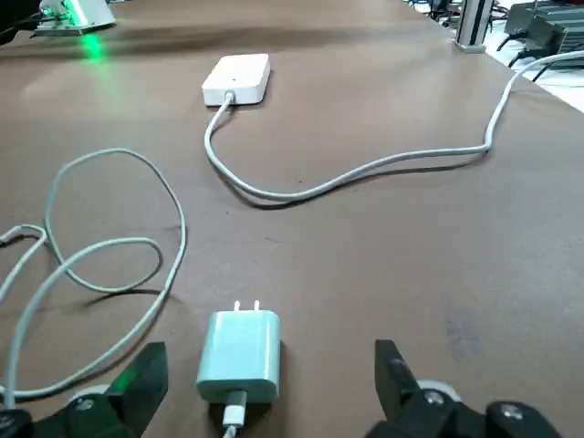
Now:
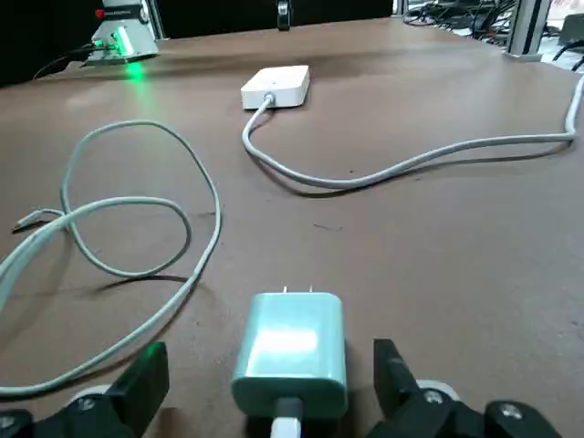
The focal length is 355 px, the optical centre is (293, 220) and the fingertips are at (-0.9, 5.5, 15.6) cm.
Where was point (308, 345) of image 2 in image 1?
[250, 354]
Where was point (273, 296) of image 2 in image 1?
[225, 314]
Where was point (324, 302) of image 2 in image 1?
[264, 319]
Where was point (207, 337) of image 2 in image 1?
[178, 341]
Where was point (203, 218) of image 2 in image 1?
[170, 231]
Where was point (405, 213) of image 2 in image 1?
[341, 225]
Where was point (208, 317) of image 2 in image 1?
[179, 324]
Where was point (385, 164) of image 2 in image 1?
[330, 175]
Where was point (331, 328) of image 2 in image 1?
[268, 340]
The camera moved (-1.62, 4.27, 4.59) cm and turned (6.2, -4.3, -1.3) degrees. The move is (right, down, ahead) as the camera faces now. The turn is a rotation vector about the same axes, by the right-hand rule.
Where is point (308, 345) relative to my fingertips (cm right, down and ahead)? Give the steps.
In image 1: (250, 354)
Lens distortion: small
Without the rotation = (250, 354) rotated by (-6.2, 4.3, 1.3) degrees = (272, 398)
Parallax in y = 398 − 345 = 53 px
Pixels from centre = 398 − 220 = 178 px
Depth = (focal length × move down − pixels from centre × move ahead) ÷ parallax = (355 × 4.27 − 178 × 4.59) ÷ 53 = (1515.85 − 817.02) ÷ 53 = 698.83 ÷ 53 = 13.2 cm
Right of the camera = (x − centre x) × depth ÷ focal length = (308 − 293) × 13.2 ÷ 355 = 0.6 cm
Down from the camera = (y − centre y) × depth ÷ focal length = (345 − 220) × 13.2 ÷ 355 = 4.6 cm
Offset = (right, down, depth) − fingertips = (0.6, 4.6, 13.2) − (-0.9, 5.5, 15.6) = (1.5, -0.9, -2.4) cm
Between the fingers? yes
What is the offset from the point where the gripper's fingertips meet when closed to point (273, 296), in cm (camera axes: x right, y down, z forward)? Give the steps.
In image 1: (225, 314)
Lens distortion: small
Without the rotation = (225, 314) rotated by (-6.2, 4.3, 1.3) degrees = (248, 354)
Parallax in y = 354 − 296 = 58 px
Pixels from centre = 354 − 220 = 134 px
Depth = (focal length × move down − pixels from centre × move ahead) ÷ parallax = (355 × 4.27 − 134 × 4.59) ÷ 58 = (1515.85 − 615.06) ÷ 58 = 900.79 ÷ 58 = 15.5 cm
Right of the camera = (x − centre x) × depth ÷ focal length = (273 − 293) × 15.5 ÷ 355 = -0.9 cm
Down from the camera = (y − centre y) × depth ÷ focal length = (296 − 220) × 15.5 ÷ 355 = 3.3 cm
Offset = (right, down, depth) − fingertips = (-0.9, 3.3, 15.5) − (-0.9, 5.5, 15.6) = (0.0, -2.2, -0.1) cm
Between the fingers? no
